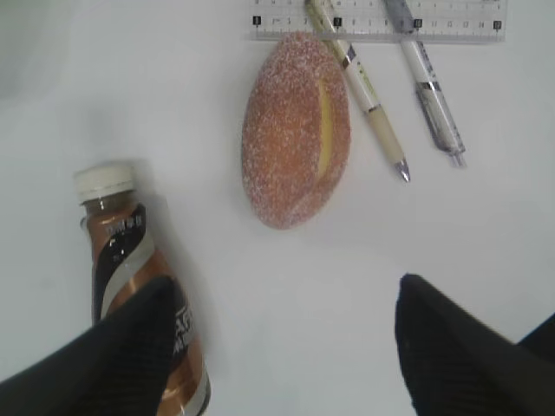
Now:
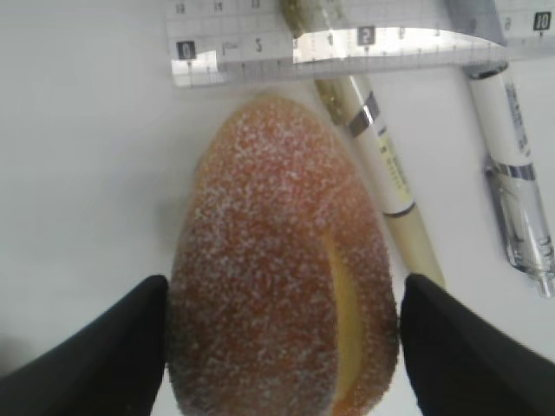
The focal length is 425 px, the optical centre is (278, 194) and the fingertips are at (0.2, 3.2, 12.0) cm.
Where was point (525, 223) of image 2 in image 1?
[439, 117]
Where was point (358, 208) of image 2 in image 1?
[334, 71]
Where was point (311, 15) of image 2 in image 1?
[316, 6]
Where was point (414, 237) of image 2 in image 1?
[382, 123]
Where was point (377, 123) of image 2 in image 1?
[355, 59]
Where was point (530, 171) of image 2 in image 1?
[436, 85]
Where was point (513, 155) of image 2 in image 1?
[426, 76]
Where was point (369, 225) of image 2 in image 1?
[339, 80]
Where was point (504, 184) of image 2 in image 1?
[425, 95]
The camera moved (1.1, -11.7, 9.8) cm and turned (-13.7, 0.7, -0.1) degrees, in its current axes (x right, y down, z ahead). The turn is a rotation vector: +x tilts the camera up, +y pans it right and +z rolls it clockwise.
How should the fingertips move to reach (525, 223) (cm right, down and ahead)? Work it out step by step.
In image 1: (439, 117)
Lens distortion: small
Corrected for the turn = (439, 117) rotated by (13.7, -0.7, 0.1) degrees = (445, 6)
Shift in y = 6 - 223 = -217 px
Pixels from centre = 6 - 194 = -188 px
Depth = (focal length * move down - pixels from centre * move ahead) / shift = (425 * (-11.7) - (-188) * 9.8) / (-217) = (-4972.5 - (-1842.4)) / (-217) = -3130.1 / (-217) = 14.4 cm
Right of the camera = (x - centre x) * depth / focal length = (525 - 278) * 14.4 / 425 = 8.4 cm
Down from the camera = (y - centre y) * depth / focal length = (223 - 194) * 14.4 / 425 = 1.0 cm
From the fingertips = (right, down, depth) - fingertips = (8.4, 1.0, 14.4) - (0.2, 3.2, 12.0) = (8.2, -2.2, 2.4) cm
Would closing now pinch that exact spot? no
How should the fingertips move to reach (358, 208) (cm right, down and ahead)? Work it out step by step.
In image 1: (334, 71)
Lens distortion: small
Corrected for the turn = (334, 71) rotated by (13.7, -0.7, 0.1) degrees = (335, -49)
Shift in y = -49 - 208 = -257 px
Pixels from centre = -49 - 194 = -243 px
Depth = (focal length * move down - pixels from centre * move ahead) / shift = (425 * (-11.7) - (-243) * 9.8) / (-257) = (-4972.5 - (-2381.4)) / (-257) = -2591.1 / (-257) = 10.1 cm
Right of the camera = (x - centre x) * depth / focal length = (358 - 278) * 10.1 / 425 = 1.9 cm
Down from the camera = (y - centre y) * depth / focal length = (208 - 194) * 10.1 / 425 = 0.3 cm
From the fingertips = (right, down, depth) - fingertips = (1.9, 0.3, 10.1) - (0.2, 3.2, 12.0) = (1.7, -2.9, -1.9) cm
Would closing now pinch that exact spot? no
